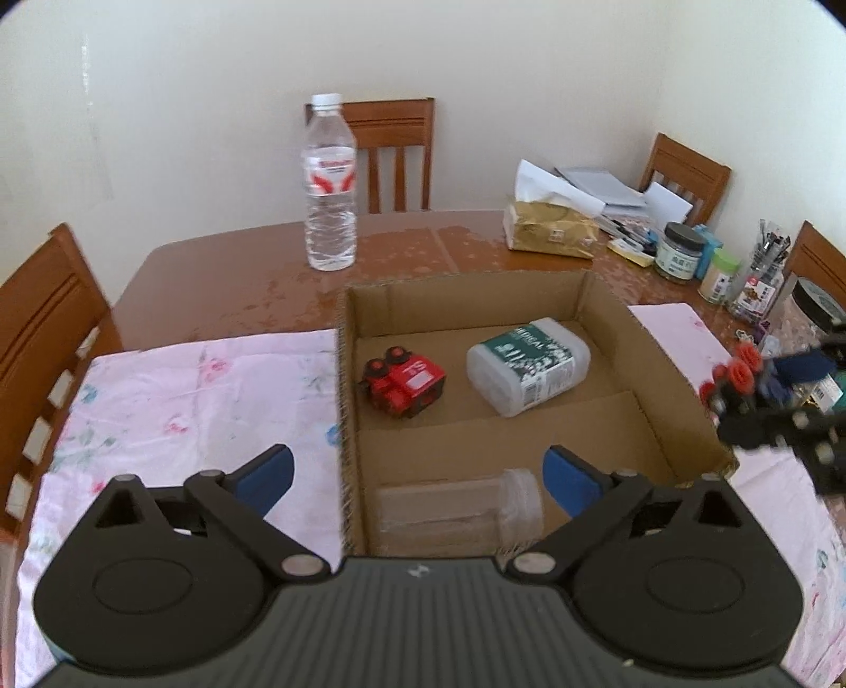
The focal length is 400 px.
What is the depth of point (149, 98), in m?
0.80
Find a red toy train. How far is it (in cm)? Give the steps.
Location: (401, 383)
Edges: (365, 366), (436, 399)
Size in pixels = √((436 − 365)² + (399 − 366)²) = 78 px
Actual size ≈ 6.1 cm
Distance = focal length × actual size / size in pixels = 400 × 6.1 / 78 = 31.3 cm
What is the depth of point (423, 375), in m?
0.30
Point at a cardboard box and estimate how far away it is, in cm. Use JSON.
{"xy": [635, 414], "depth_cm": 30.2}
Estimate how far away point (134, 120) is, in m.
0.83
